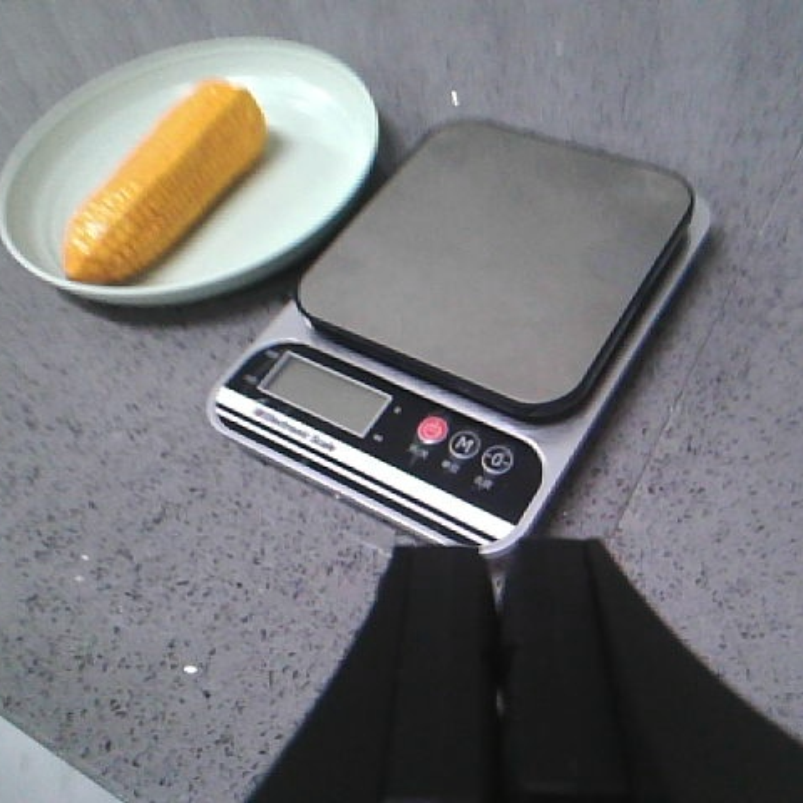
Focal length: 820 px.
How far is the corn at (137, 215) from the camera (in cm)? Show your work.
True size ≈ 13.5 cm
Edge pixels: (76, 280), (251, 95)
Apparent size = √((251 − 76)² + (280 − 95)²) = 255 px
Distance = focal length × true size ÷ apparent size = 820 × 13.5 ÷ 255 = 43.4 cm
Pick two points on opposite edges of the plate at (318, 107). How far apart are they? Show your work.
True size ≈ 20.1 cm
Edge pixels: (0, 235), (376, 110)
Apparent size = √((376 − 0)² + (235 − 110)²) = 396 px
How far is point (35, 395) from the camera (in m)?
0.384
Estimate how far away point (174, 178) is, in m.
0.417
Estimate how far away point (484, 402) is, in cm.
32.7
